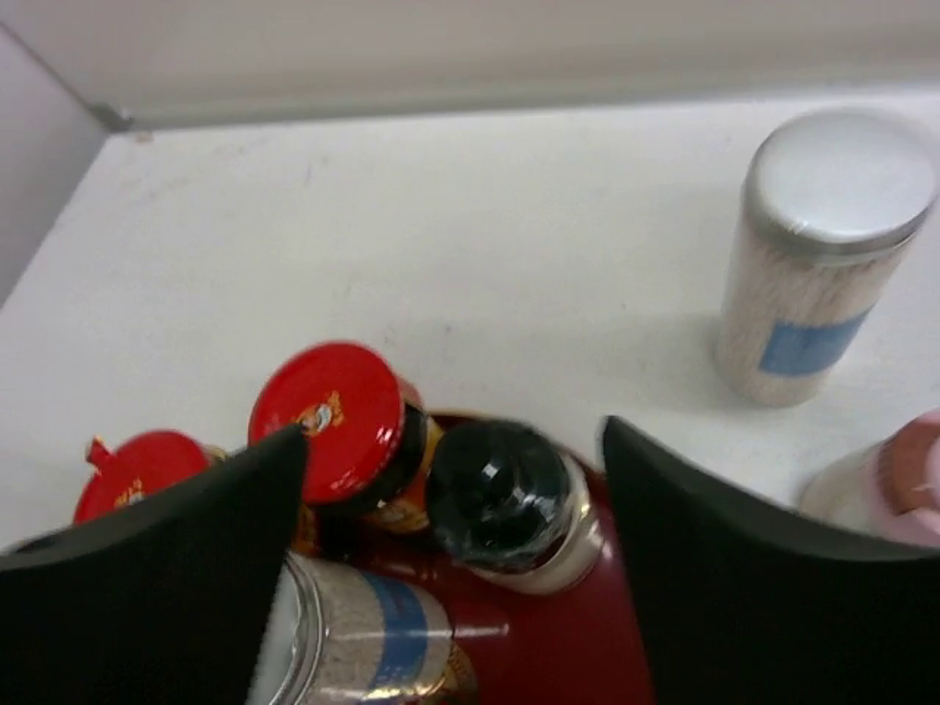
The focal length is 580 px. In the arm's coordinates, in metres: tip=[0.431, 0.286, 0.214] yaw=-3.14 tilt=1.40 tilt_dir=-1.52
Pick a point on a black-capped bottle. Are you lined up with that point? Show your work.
Black-capped bottle: pixel (507, 492)
Spot straight below the gripper: (504, 489)
Offset right in the picture ≈ 0.000 m
Offset up in the picture ≈ 0.001 m
Picture right, in the arm's axes = (cos(yaw), sin(yaw)) = (cos(-3.14), sin(-3.14)) = (-1.000, -0.002)
Picture up, in the arm's axes = (-sin(yaw), cos(yaw)) = (0.002, -1.000)
Move = offset right · picture right + offset up · picture up = 0.000 · (-1.000, -0.002) + 0.001 · (0.002, -1.000) = (0.000, -0.001) m
Goal = tip + move = (0.431, 0.286) + (0.000, -0.001) = (0.431, 0.285) m
Length of the move = √(0.000² + (-0.001)²) = 0.001 m
Lined up (within 0.02 m)? 0.001 < 0.02, so yes
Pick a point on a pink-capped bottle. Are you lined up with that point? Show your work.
Pink-capped bottle: pixel (904, 476)
Spot straight below the gripper: (504, 489)
Offset right in the picture ≈ 0.128 m
Offset up in the picture ≈ 0.000 m
Picture right, in the arm's axes = (cos(yaw), sin(yaw)) = (cos(-3.14), sin(-3.14)) = (-1.000, -0.002)
Picture up, in the arm's axes = (-sin(yaw), cos(yaw)) = (0.002, -1.000)
Move = offset right · picture right + offset up · picture up = 0.128 · (-1.000, -0.002) + 0.000 · (0.002, -1.000) = (-0.128, 0.000) m
Goal = tip + move = (0.431, 0.286) + (-0.128, 0.000) = (0.303, 0.286) m
Length of the move = √((-0.128)² + 0.000²) = 0.128 m
Lined up (within 0.02 m)? 0.128 ≥ 0.02, so no
